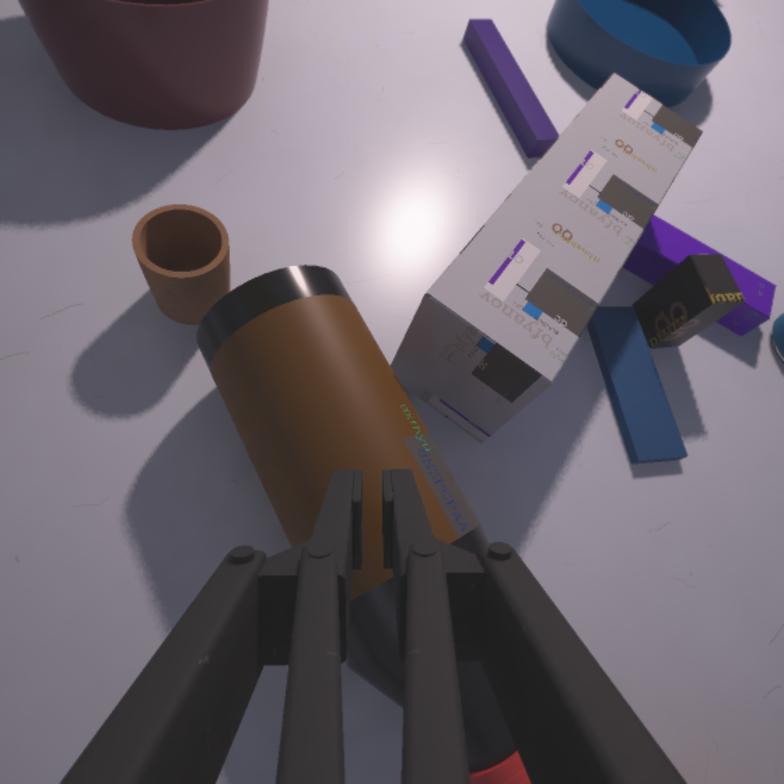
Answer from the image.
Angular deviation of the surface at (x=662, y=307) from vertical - 0 deg
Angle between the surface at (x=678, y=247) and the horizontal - 0 deg
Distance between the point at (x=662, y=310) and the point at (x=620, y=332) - 2.6 cm
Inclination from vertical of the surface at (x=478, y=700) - 61 deg
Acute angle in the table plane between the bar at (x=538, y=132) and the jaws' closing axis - 72 deg
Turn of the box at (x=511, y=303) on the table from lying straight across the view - 55 deg
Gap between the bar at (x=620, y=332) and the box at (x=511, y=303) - 0.8 cm
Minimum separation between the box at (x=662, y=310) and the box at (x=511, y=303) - 3.2 cm
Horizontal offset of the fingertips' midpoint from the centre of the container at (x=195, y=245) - 14.1 cm
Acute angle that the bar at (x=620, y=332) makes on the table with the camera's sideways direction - 82 deg
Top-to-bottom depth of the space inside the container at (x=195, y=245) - 3.7 cm
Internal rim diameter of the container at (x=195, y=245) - 3.3 cm
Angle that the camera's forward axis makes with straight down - 27 deg
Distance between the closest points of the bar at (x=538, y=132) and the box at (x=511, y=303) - 1.5 cm
